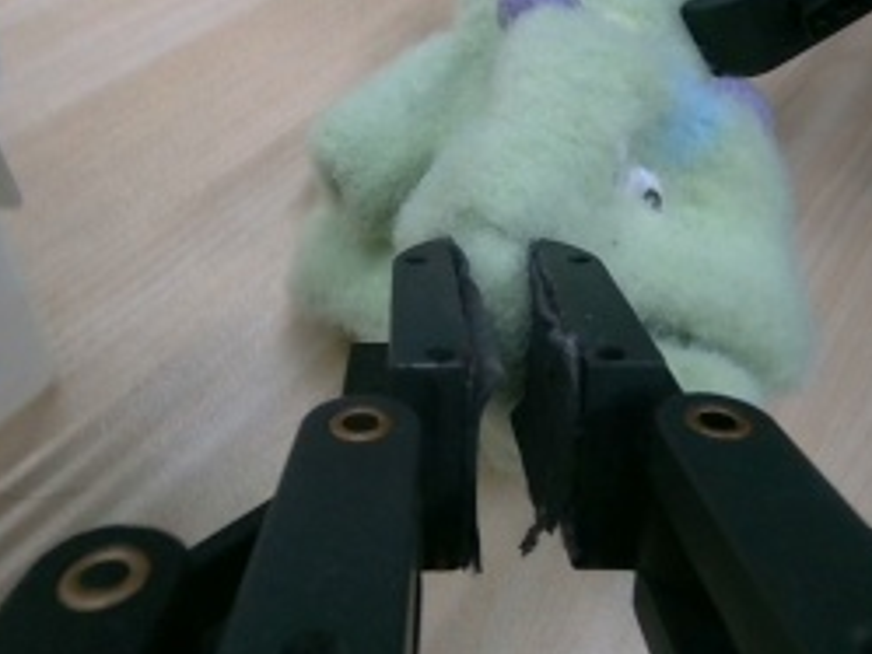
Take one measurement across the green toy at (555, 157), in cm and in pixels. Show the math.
Actual size ≈ 8.6 cm
Opposite edges: (313, 151), (785, 164)
Size in the image = √((785 - 313)² + (164 - 151)²) = 472 px
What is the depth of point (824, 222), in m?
0.196
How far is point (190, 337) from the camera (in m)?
0.146
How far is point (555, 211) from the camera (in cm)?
9.8
